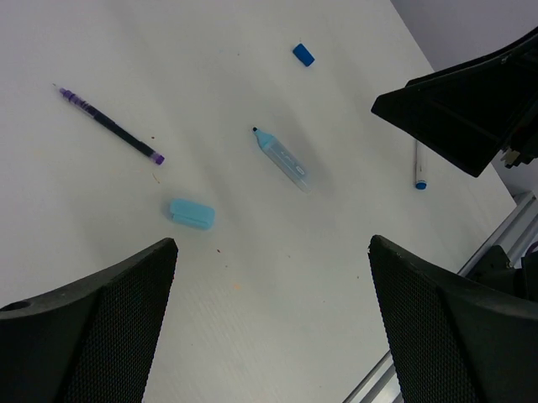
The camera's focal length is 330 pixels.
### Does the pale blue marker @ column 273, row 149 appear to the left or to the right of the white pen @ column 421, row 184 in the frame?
left

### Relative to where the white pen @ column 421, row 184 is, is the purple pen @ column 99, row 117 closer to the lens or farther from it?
closer

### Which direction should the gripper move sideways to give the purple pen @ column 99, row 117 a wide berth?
right

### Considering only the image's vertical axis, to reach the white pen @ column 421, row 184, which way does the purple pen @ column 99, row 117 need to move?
down

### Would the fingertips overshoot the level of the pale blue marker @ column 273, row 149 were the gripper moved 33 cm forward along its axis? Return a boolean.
true

